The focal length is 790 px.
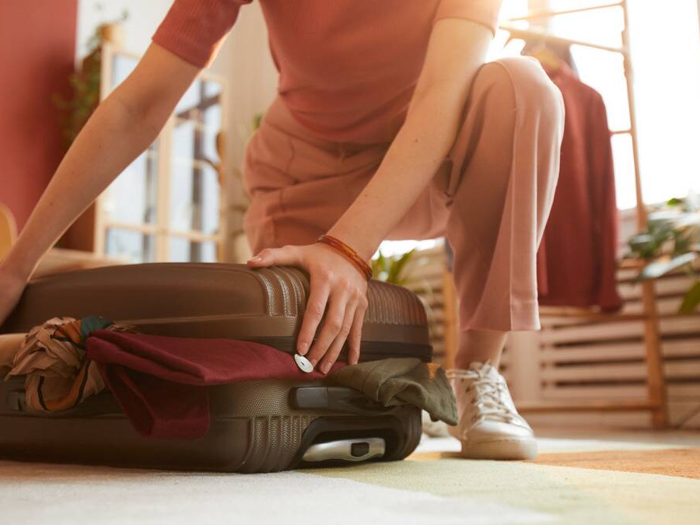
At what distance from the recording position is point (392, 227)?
92cm

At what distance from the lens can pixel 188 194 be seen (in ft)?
13.6

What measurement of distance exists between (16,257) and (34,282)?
1.6 inches

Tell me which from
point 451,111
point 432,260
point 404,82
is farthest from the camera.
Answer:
point 432,260

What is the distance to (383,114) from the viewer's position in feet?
4.09

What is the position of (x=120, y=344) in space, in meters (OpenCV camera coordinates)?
(-0.21, 0.08, 0.72)

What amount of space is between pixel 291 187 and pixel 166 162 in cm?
283

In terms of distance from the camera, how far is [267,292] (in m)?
0.81

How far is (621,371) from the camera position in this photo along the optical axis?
2900mm

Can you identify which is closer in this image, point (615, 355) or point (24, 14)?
point (615, 355)

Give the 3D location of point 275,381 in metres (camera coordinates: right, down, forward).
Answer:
(-0.08, 0.12, 0.81)

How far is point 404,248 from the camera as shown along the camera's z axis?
12.7 ft

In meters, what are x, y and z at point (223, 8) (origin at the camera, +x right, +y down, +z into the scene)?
(-0.18, -0.36, 1.13)

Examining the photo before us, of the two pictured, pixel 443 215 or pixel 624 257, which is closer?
pixel 443 215

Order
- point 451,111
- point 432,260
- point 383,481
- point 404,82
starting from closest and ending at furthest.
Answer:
point 383,481 < point 451,111 < point 404,82 < point 432,260

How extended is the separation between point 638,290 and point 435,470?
226 centimetres

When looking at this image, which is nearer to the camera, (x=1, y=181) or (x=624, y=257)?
(x=624, y=257)

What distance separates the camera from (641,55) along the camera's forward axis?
319 centimetres

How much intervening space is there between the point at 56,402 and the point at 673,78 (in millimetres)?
2861

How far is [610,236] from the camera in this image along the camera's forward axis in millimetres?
2382

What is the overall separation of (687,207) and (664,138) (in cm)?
80

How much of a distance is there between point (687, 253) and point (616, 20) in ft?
3.54

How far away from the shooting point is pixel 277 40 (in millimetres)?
1260
